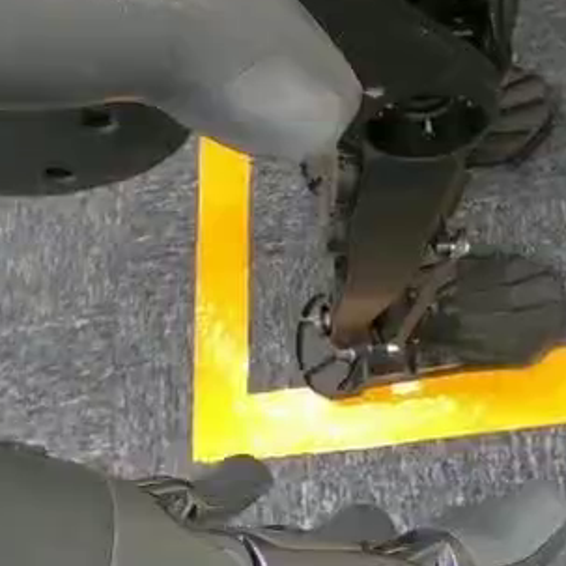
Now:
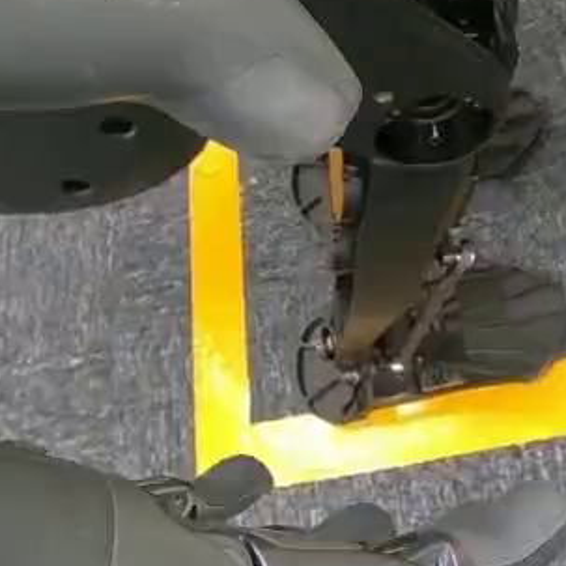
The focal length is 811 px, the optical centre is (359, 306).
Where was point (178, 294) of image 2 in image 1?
[183, 261]
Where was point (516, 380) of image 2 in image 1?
[511, 366]
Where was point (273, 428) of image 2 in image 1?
[270, 399]
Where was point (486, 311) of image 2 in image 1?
[484, 296]
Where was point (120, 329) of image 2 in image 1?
[125, 293]
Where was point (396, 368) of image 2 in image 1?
[392, 349]
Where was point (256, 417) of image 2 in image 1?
[254, 387]
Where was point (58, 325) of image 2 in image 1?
[65, 286]
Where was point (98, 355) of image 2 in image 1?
[102, 318]
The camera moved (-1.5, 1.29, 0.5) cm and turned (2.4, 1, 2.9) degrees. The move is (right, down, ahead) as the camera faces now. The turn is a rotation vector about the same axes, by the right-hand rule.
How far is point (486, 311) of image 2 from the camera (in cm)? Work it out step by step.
In image 1: (484, 296)
Lens distortion: small
Without the rotation = (484, 296) rotated by (-2.4, -1, -2.9) degrees = (470, 324)
Parallax in x = 470 - 486 = -16 px
Pixels from centre = 470 - 359 = 111 px
Depth = (focal length · move right - pixels from centre · move ahead) / parallax = (811 · (-1.5) - 111 · 0.5) / (-16) = (-1216.5 - 55.5) / (-16) = -1272 / (-16) = 79.5 cm
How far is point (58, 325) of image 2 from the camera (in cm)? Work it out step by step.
In image 1: (65, 286)
Lens distortion: small
Without the rotation = (65, 286) rotated by (-2.4, -1, -2.9) degrees = (49, 335)
Parallax in y = 335 - 325 = 10 px
Pixels from centre = 335 - 306 = 29 px
Depth = (focal length · move down - pixels from centre · move ahead) / parallax = (811 · 1.29 - 29 · 0.5) / 10 = (1046.19 - 14.5) / 10 = 1031.69 / 10 = 103.2 cm
